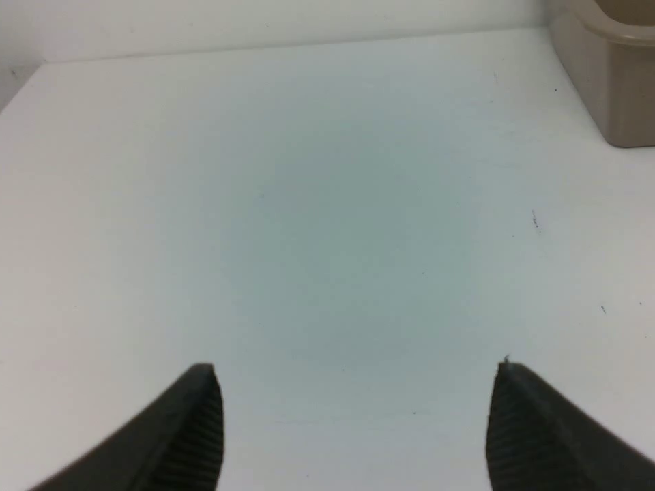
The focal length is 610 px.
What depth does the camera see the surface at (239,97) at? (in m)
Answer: 0.483 metres.
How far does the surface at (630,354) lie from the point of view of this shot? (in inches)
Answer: 10.6 inches.
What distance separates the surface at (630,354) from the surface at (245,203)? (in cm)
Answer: 22.7 centimetres.
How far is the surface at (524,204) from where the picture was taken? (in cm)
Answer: 35.2 centimetres.
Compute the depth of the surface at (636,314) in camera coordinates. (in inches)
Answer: 11.2 inches.
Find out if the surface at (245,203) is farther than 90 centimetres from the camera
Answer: No.
